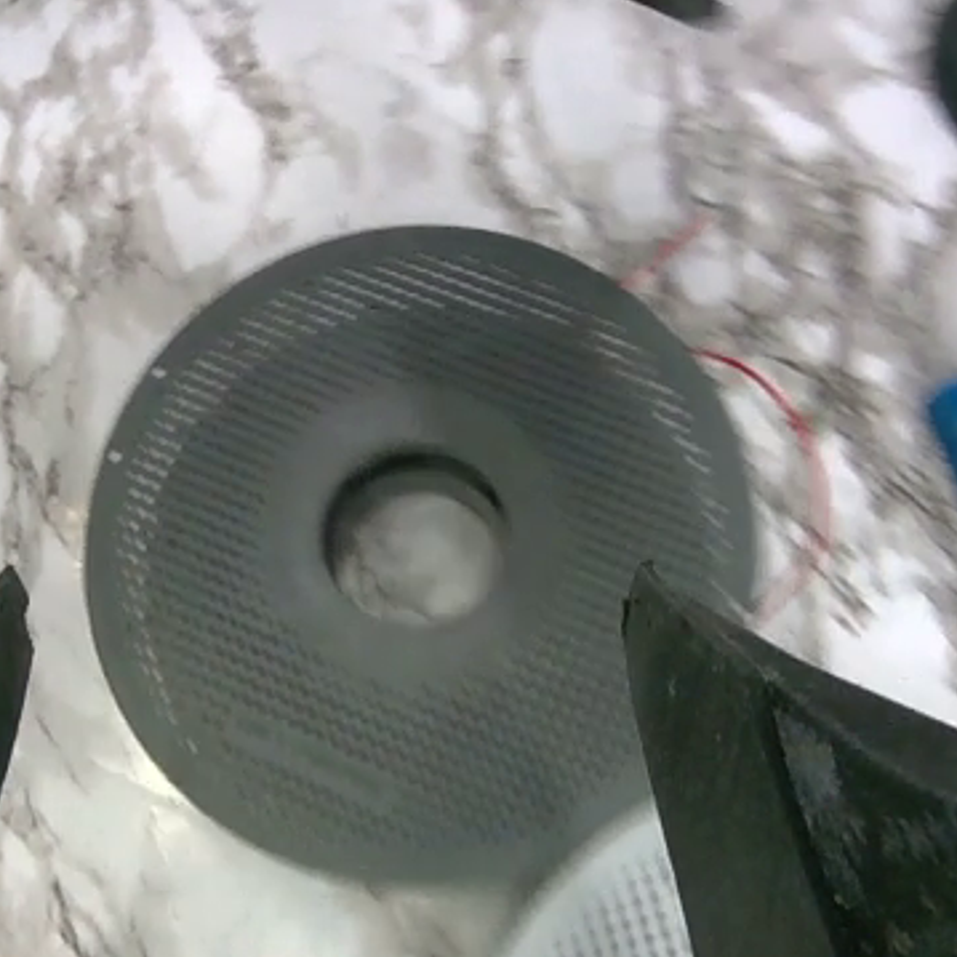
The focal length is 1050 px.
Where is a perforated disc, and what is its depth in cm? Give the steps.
Location: (462, 358)
Opposite edges: (256, 840), (566, 260)
Span in the image = √((566 - 256)² + (840 - 260)²) = 658 px
Actual span ≈ 19.6 cm
Distance from the camera = focal length · actual span / span in the image = 1050 · 19.6 / 658 = 31.3 cm
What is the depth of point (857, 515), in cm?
36.2
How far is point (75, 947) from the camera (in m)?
0.350
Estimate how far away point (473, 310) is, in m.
0.325
